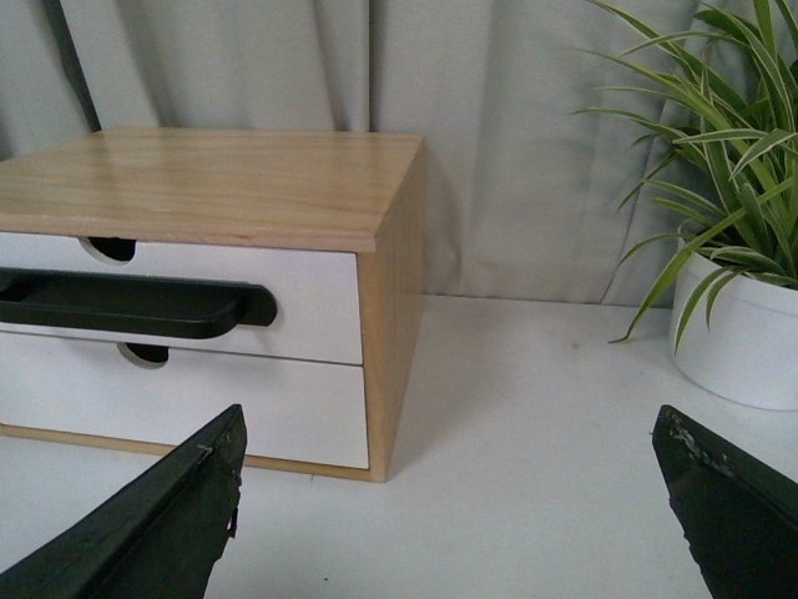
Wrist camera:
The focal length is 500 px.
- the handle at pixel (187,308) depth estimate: 29.5 centimeters
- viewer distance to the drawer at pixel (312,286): 29.7 centimeters
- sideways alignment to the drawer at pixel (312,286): Left 6.1 centimeters
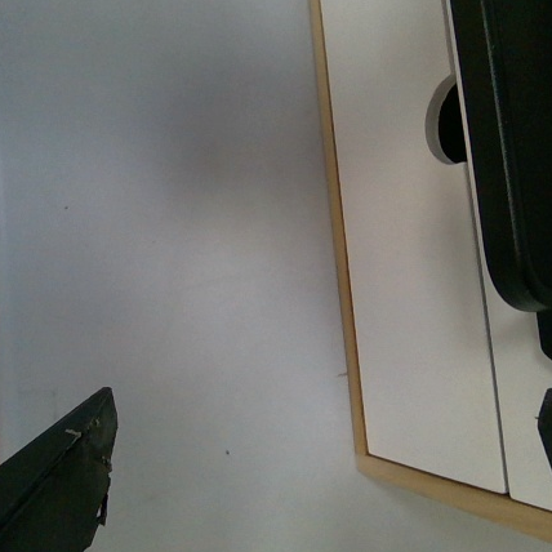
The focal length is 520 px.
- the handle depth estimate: 16.5 centimeters
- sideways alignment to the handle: Right 7.6 centimeters
